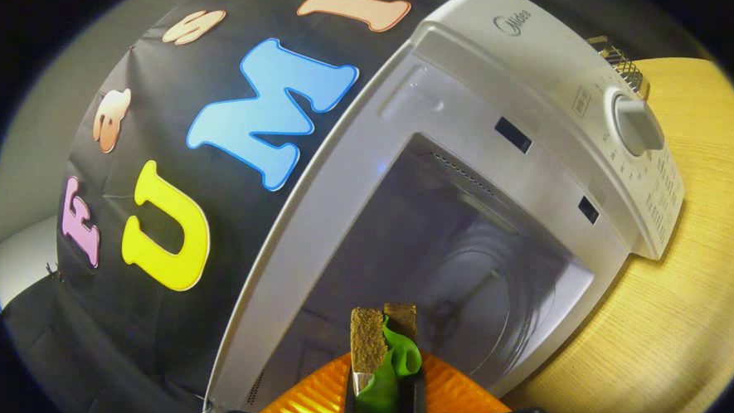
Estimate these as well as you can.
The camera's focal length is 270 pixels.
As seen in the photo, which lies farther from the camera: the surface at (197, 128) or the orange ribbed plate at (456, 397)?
the surface at (197, 128)
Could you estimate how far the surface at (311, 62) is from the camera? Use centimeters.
approx. 51.8 centimeters
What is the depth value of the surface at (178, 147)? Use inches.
approx. 21.2 inches
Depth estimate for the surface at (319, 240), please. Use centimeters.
approx. 11.4 centimeters
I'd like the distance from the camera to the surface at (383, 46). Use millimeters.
approx. 513 millimeters
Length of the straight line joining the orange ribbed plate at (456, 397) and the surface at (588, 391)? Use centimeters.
approx. 15.1 centimeters
